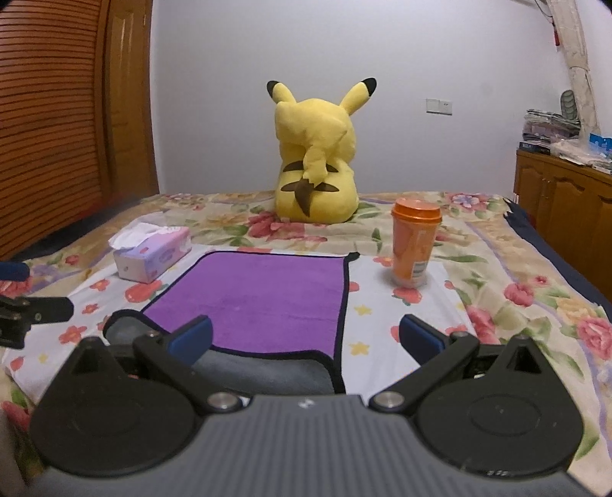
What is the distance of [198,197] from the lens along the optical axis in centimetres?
105.8

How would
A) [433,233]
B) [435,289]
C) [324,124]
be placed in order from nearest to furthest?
[433,233] → [435,289] → [324,124]

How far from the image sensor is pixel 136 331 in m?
0.30

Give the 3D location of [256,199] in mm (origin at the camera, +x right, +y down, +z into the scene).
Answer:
(-191, -191, 1021)

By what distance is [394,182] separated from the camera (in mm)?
1696

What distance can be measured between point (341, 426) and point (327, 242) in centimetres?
61.2

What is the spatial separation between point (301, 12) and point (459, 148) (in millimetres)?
1323

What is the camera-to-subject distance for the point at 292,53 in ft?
4.71

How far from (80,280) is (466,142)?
1.97m

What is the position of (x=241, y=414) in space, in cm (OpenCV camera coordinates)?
(-1.4, 3.4, 5.0)

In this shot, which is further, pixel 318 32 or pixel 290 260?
pixel 318 32

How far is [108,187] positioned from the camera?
875mm

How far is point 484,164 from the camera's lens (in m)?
1.52

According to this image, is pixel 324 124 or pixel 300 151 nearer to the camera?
pixel 324 124

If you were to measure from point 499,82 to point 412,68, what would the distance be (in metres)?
0.61

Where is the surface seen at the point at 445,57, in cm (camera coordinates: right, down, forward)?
(84.8, -119.5, 128.9)

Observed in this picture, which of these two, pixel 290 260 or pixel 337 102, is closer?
pixel 290 260

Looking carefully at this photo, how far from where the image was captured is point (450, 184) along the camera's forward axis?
1.63 metres

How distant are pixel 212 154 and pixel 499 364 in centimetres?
199.1

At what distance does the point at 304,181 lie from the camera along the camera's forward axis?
27.85 inches

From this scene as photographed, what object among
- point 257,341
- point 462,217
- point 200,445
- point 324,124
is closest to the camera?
point 200,445

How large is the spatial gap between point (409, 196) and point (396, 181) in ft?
2.61

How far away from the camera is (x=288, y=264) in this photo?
51.6 cm
